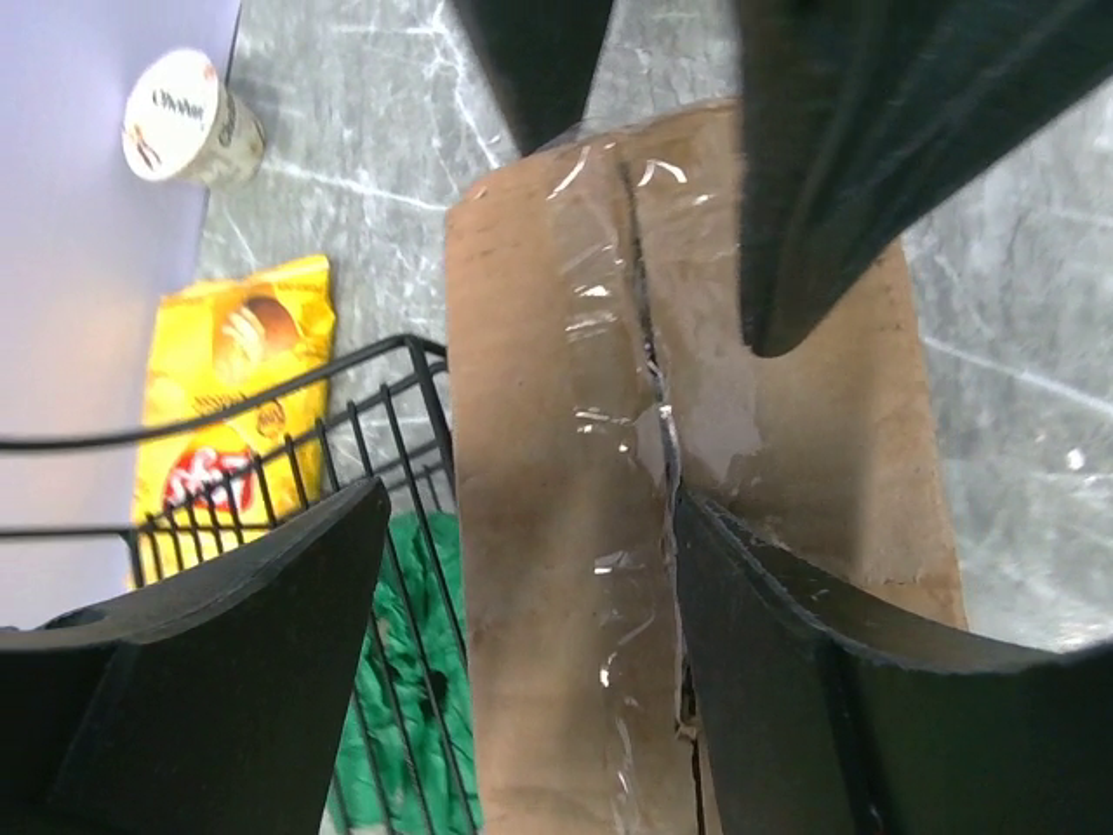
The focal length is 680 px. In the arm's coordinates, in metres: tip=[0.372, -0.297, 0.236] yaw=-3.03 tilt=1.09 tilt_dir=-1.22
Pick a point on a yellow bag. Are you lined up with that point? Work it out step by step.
Yellow bag: at (233, 340)
Spot straight below the gripper: (537, 503)
Error right in the picture ≈ -0.320 m
Error up in the picture ≈ 0.120 m
Picture right, in the arm's axes = (cos(yaw), sin(yaw)) = (cos(-3.03), sin(-3.03)) = (-0.994, -0.111)
Picture up, in the arm's axes = (-sin(yaw), cos(yaw)) = (0.111, -0.994)
Move = error right × picture right + error up × picture up = -0.320 × (-0.994, -0.111) + 0.120 × (0.111, -0.994) = (0.331, -0.084) m
Goal = tip + move = (0.372, -0.297) + (0.331, -0.084) = (0.703, -0.381) m
Length of the move = √(0.331² + (-0.084)²) = 0.341 m
Lined up (within 0.02 m)? 0.341 ≥ 0.02, so no
